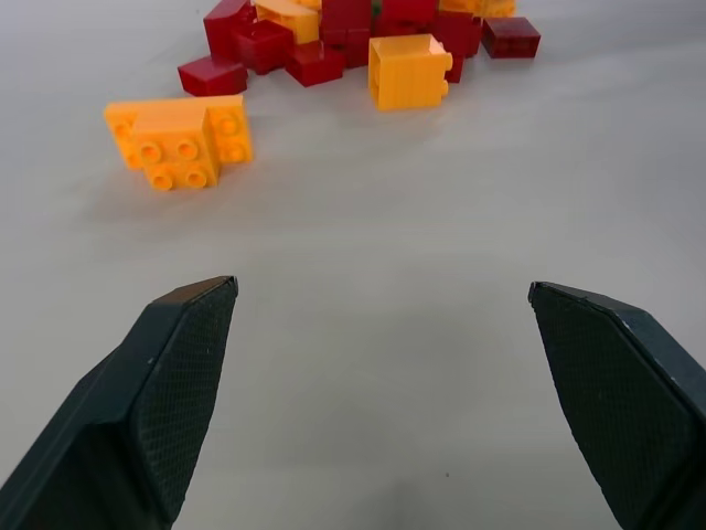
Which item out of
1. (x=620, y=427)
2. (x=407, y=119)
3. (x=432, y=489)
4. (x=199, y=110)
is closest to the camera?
(x=620, y=427)

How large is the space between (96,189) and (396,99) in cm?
16.4

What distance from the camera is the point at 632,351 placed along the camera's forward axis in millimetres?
67

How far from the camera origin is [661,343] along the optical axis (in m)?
0.067

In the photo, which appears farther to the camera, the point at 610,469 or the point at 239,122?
the point at 239,122

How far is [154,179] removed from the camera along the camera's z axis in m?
0.196

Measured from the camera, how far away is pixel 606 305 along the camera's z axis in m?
0.077

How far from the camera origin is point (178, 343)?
68mm

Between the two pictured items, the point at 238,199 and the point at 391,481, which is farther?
the point at 238,199

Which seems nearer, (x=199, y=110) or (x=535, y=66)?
(x=199, y=110)

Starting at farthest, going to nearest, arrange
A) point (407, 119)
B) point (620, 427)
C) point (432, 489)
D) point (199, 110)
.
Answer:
point (407, 119), point (199, 110), point (432, 489), point (620, 427)

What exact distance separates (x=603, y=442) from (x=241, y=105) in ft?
0.601

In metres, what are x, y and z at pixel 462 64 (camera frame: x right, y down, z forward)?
(0.069, -0.127, 0.272)

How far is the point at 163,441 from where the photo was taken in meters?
0.064

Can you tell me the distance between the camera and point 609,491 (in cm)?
7.1

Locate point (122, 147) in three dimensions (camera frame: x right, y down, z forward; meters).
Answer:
(-0.109, -0.057, 0.206)

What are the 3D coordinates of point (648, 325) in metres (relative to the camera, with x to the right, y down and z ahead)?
(0.049, 0.010, 0.071)

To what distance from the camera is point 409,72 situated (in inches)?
9.26

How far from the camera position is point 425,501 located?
11.2 centimetres

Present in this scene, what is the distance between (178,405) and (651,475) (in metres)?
0.072

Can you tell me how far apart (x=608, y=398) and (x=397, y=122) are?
0.210 meters

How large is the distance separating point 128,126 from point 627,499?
22.0 centimetres
